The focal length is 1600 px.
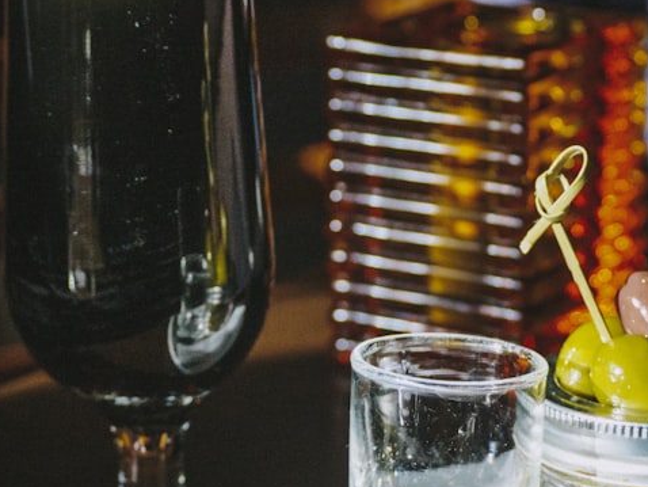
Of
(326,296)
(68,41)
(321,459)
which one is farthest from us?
(326,296)

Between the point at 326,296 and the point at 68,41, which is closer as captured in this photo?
the point at 68,41

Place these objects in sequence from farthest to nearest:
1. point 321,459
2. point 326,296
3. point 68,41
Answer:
point 326,296, point 321,459, point 68,41

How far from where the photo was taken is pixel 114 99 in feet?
1.73

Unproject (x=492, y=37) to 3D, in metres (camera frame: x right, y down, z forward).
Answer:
(0.08, -0.09, 0.73)

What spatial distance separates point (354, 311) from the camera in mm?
757

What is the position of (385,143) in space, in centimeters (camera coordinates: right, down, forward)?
(3, -5, 73)

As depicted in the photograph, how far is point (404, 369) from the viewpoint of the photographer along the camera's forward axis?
0.50 meters

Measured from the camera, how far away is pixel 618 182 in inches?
29.4

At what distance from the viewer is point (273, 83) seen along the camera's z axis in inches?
113

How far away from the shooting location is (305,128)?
2801 millimetres

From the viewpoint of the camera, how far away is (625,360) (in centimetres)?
49

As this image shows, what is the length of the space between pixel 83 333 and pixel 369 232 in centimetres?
22

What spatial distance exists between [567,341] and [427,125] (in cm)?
22

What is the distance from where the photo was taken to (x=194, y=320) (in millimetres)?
547

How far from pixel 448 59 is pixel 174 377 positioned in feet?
0.71

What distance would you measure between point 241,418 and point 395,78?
0.17 meters

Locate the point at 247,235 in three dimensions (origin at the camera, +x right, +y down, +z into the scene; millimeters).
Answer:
(-26, -3, 557)

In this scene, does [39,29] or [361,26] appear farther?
[361,26]

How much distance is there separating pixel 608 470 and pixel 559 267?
0.26 metres

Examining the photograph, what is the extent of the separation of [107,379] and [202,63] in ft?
0.37

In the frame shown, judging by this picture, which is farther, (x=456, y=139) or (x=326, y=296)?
(x=326, y=296)

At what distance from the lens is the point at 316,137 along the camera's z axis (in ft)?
9.24
